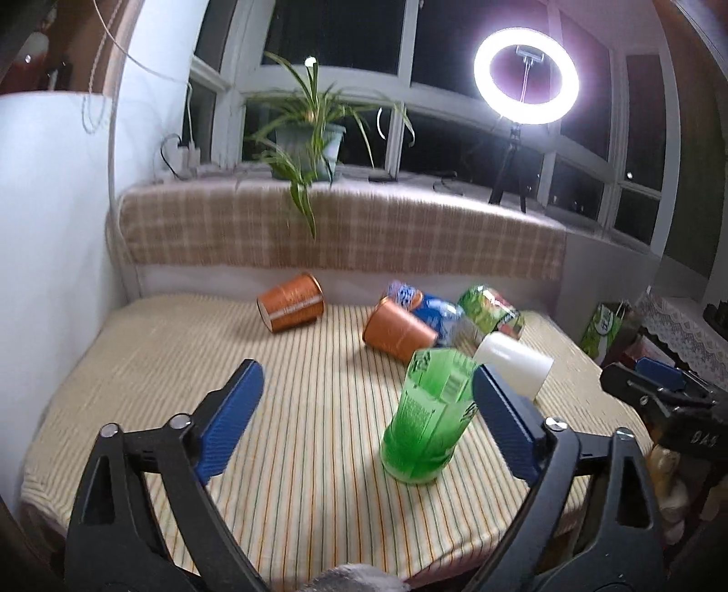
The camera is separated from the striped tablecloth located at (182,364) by twelve inches.
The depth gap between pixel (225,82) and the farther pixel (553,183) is twenty-one inches.
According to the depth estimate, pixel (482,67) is nineteen inches from the camera.
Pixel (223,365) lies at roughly twelve inches from the camera.
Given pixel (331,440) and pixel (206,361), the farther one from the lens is pixel (206,361).
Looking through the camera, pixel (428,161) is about forty-six inches away.
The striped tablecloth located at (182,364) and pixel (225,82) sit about forty-one inches from each other.
